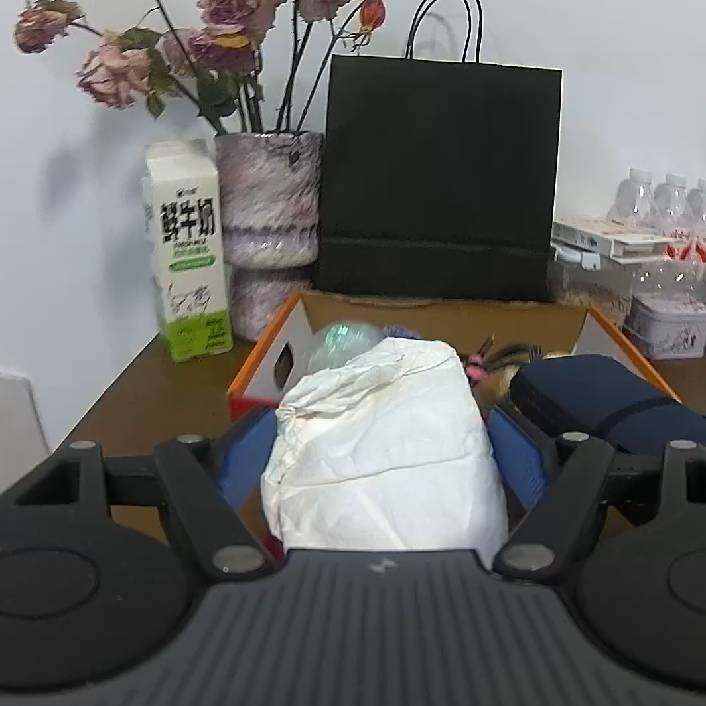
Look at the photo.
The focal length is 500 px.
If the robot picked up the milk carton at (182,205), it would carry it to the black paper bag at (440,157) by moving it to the right in the frame.
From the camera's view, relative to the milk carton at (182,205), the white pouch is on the right.
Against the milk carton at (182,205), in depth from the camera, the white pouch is closer.
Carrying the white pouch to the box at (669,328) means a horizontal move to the right in the frame.
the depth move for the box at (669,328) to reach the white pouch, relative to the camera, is closer
